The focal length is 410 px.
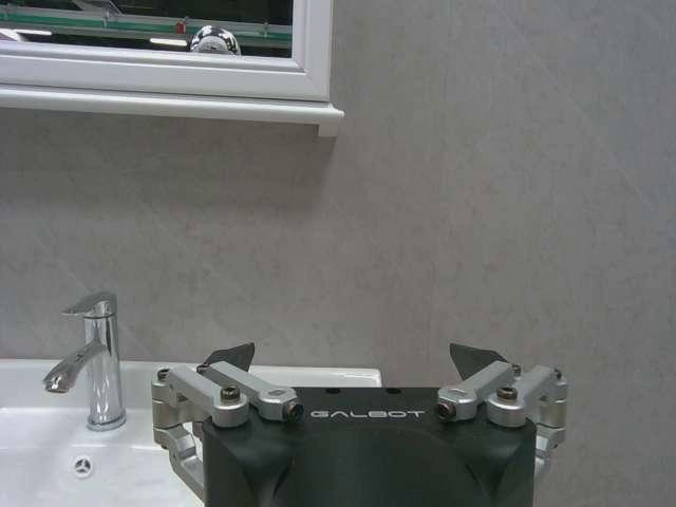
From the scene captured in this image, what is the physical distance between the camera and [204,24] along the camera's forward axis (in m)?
0.51

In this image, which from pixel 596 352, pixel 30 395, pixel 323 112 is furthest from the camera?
pixel 596 352

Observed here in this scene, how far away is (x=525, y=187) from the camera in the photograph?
647 millimetres

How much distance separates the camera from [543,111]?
0.64m

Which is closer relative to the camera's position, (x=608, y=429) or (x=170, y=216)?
(x=170, y=216)

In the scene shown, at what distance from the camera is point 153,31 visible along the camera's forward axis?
0.51 metres

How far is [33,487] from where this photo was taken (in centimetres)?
52.7

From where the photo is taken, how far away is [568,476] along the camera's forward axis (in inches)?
27.83

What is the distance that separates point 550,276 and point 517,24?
15.46 inches

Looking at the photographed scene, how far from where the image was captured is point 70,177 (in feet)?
2.01

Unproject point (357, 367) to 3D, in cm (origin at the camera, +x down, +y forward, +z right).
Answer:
(17.9, 67.0, 4.0)

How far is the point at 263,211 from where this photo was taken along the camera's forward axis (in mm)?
633

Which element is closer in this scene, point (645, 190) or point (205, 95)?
point (205, 95)

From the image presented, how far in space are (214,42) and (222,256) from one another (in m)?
0.29

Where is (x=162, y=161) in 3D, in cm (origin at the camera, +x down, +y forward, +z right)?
(-14.4, 61.6, -25.5)

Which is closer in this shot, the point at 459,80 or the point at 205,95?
the point at 205,95

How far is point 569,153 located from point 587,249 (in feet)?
0.52

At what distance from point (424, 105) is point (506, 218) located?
219mm

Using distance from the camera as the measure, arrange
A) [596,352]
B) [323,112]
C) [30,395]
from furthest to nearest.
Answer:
[596,352]
[30,395]
[323,112]

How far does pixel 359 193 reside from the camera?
63.7 cm

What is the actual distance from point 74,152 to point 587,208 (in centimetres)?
79.6

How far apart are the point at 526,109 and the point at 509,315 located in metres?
0.33

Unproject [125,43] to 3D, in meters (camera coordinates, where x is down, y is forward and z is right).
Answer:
(-0.264, 0.506, -0.257)
